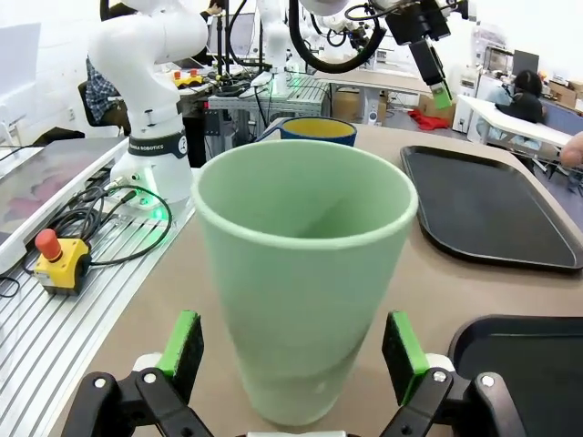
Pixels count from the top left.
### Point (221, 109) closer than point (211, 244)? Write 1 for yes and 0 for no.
0

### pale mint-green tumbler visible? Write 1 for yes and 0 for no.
1

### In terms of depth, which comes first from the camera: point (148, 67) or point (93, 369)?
Point (93, 369).

